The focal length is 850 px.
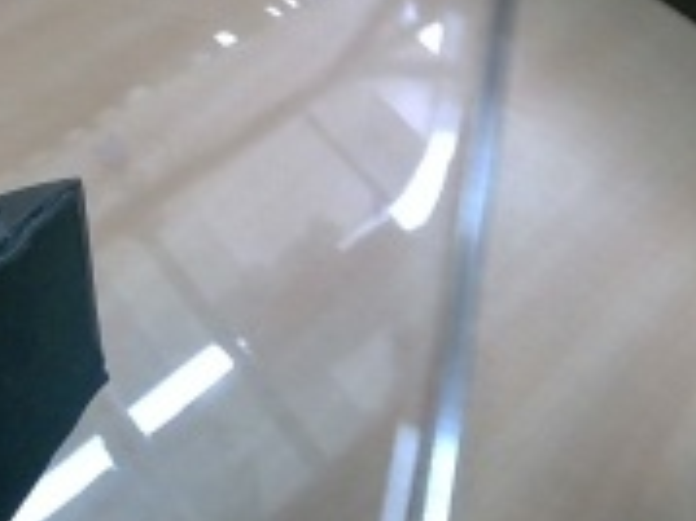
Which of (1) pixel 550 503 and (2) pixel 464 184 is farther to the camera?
(2) pixel 464 184

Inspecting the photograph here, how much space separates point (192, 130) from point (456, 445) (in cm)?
8.1

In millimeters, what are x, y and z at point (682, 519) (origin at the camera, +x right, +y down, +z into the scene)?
(50, 38, 125)

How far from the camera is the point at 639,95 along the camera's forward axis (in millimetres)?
161

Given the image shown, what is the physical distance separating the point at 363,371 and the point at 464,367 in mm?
17

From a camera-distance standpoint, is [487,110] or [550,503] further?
[487,110]

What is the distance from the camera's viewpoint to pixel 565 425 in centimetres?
13.4

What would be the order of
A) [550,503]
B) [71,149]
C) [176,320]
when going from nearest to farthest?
1. [550,503]
2. [176,320]
3. [71,149]

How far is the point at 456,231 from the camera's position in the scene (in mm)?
152

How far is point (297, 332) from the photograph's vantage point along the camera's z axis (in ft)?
0.482

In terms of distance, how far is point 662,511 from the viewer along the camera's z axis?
0.414 feet

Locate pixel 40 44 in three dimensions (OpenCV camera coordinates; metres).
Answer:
(-0.067, -0.048, 0.186)

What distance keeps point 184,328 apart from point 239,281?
0.012 metres

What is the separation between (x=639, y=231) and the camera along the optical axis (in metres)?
0.148

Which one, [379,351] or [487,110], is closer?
[379,351]

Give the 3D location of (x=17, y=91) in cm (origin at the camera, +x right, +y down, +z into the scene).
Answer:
(-6.9, -3.6, 18.0)

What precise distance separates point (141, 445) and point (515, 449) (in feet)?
0.196

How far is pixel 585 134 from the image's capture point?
15.9 centimetres

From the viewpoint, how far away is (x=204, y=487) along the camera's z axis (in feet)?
0.449

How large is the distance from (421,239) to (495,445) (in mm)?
39

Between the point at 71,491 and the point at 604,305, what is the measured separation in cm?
9.1

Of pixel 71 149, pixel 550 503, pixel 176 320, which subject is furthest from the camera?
pixel 71 149

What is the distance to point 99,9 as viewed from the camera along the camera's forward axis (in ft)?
0.622
